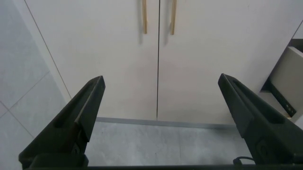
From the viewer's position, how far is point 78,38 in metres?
0.50

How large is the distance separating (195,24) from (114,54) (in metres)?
0.28

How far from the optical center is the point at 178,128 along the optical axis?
82.8 centimetres

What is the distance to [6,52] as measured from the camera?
1.440 feet

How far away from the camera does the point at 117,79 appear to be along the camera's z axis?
59.9 cm

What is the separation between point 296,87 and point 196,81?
0.938 feet

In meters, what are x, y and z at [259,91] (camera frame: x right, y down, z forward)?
(0.415, 0.014, 0.580)

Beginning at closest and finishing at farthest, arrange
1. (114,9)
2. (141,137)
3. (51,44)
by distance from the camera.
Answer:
(114,9) < (51,44) < (141,137)

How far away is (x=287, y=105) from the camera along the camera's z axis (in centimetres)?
47.5

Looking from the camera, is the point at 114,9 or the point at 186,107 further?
the point at 186,107

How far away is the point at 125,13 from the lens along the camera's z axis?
43.7 centimetres

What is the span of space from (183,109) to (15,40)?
641 millimetres

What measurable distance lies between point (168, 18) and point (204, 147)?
0.62 m

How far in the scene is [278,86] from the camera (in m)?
0.51

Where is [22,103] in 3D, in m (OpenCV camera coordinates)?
(-0.423, 0.051, 0.501)

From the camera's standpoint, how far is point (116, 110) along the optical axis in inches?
28.17

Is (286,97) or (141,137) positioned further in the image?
(141,137)

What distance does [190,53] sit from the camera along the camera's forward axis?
0.50 meters

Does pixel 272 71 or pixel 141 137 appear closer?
pixel 272 71

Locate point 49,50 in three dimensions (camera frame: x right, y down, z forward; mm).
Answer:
(-358, -133, 541)

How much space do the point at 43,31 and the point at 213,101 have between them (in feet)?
2.20

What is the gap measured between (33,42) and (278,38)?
78.0 cm

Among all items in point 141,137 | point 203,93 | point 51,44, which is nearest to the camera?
point 51,44
